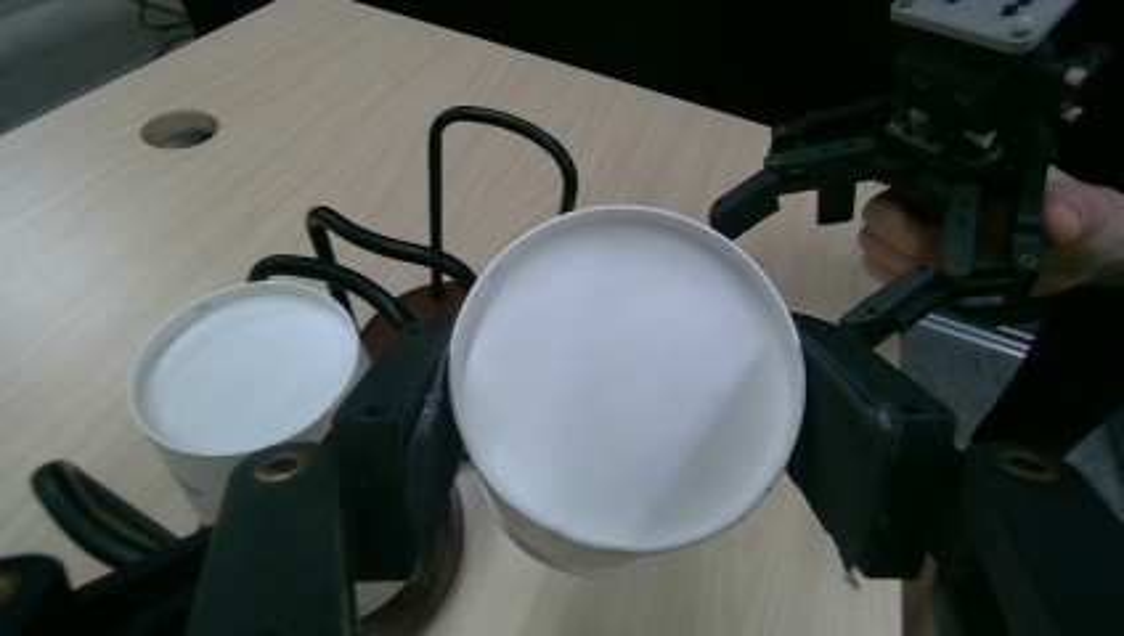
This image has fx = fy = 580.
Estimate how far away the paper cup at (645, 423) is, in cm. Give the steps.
True size ≈ 4.9 cm
Edge pixels: (561, 218), (694, 542)
Size in pixels = √((694 − 561)² + (542 − 218)²) = 350 px
Distance = focal length × true size ÷ size in pixels = 580 × 4.9 ÷ 350 = 8.1 cm
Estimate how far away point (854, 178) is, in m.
0.26
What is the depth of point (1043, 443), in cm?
47.3
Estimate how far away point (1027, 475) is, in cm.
6.3
